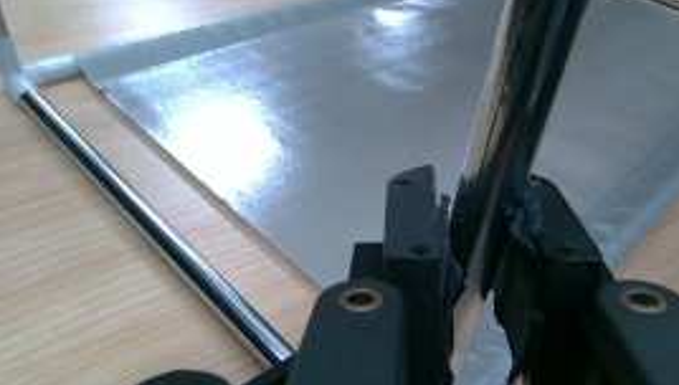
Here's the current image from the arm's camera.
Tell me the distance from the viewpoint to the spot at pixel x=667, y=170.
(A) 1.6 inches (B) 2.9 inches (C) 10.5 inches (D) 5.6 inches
(C)

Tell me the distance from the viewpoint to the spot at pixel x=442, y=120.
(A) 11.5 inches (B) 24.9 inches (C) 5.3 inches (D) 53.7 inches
(A)

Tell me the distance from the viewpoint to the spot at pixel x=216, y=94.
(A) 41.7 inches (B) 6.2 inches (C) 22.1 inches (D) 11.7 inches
(D)

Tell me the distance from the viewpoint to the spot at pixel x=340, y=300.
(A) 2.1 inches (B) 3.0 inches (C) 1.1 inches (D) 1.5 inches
(B)

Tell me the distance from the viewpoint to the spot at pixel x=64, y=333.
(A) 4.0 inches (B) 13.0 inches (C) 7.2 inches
(C)

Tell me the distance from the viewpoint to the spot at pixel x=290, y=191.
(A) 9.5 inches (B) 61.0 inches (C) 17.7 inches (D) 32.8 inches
(A)

